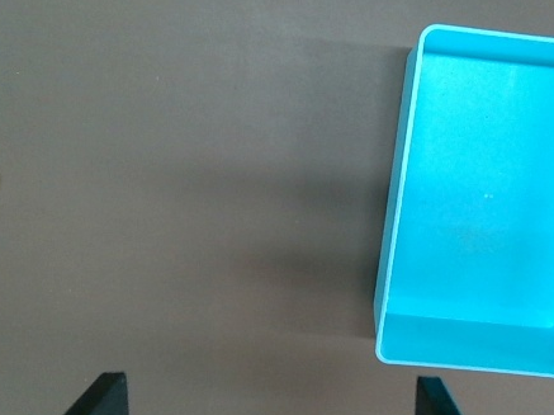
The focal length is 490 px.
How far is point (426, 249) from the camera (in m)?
0.562
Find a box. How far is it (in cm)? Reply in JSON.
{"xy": [489, 208], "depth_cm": 55.2}
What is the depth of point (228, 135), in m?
0.539
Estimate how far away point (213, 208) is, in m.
0.556
